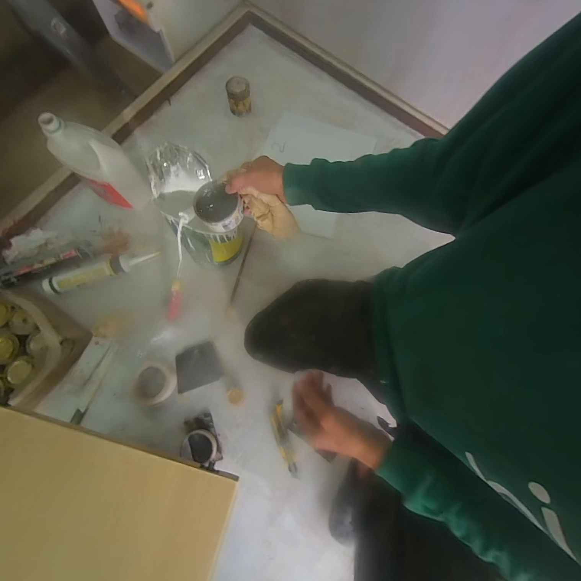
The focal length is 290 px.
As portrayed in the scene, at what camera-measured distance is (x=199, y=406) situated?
749mm

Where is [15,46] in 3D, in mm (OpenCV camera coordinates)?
(-1111, -986, 1167)

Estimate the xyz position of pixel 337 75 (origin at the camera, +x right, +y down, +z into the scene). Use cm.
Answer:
(16.5, -74.7, 100.5)

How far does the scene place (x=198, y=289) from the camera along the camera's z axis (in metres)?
0.808

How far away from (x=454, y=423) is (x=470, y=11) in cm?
87.1

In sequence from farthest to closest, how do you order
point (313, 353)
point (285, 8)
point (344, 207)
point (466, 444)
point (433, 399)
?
point (285, 8)
point (313, 353)
point (344, 207)
point (433, 399)
point (466, 444)

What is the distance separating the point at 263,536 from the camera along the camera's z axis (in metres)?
0.683

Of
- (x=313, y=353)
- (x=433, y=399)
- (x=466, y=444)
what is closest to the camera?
(x=466, y=444)

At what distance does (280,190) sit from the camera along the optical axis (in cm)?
48.8

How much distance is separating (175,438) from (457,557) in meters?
0.610

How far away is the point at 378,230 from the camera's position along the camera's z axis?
82.1cm

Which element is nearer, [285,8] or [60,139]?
[60,139]

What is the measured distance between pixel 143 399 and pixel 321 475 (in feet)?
1.568

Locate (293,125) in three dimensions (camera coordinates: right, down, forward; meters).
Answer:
(0.009, -0.518, 0.907)

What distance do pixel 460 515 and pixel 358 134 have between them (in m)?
0.956

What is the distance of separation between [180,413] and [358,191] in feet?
2.236

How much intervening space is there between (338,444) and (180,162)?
59.4cm

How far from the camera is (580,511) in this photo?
17.9 cm

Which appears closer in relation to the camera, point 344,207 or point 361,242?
point 344,207

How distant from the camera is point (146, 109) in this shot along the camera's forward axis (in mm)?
914

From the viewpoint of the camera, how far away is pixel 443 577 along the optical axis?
0.353 m

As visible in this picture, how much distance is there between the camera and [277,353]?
0.640 meters

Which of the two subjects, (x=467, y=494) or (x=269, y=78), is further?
(x=269, y=78)
